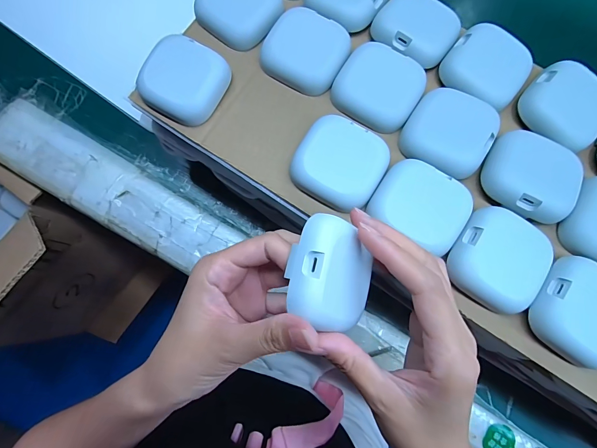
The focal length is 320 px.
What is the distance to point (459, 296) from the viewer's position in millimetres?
234

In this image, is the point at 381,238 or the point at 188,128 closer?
the point at 381,238

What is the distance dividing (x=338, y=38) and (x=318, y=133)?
0.090 metres

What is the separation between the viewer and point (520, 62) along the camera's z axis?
0.858 ft

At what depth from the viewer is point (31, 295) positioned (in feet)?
1.636

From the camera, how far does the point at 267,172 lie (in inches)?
10.19

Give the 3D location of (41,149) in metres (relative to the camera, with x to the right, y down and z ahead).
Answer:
(-0.306, -0.089, 0.383)

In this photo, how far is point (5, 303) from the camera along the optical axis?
47.2cm

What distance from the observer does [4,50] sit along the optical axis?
42.0cm

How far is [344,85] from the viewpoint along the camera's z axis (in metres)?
0.259

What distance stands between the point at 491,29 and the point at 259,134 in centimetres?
20.9

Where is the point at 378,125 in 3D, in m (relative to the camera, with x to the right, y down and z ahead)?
(0.065, -0.079, 0.261)

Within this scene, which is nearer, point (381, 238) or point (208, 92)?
point (381, 238)

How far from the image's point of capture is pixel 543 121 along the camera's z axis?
0.840 ft

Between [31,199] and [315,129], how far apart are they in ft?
1.308

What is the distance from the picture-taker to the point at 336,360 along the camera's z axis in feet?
0.598

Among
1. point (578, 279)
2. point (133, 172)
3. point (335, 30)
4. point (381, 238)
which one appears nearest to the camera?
point (381, 238)

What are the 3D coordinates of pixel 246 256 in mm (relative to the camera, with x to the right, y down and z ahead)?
(-32, 20, 197)

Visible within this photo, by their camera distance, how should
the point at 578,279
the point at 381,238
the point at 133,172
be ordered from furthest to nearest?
the point at 133,172 → the point at 578,279 → the point at 381,238

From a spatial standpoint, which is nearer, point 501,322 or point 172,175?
point 501,322

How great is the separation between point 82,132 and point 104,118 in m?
0.030

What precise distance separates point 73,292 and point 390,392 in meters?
0.615

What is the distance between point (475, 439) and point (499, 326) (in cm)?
17.5
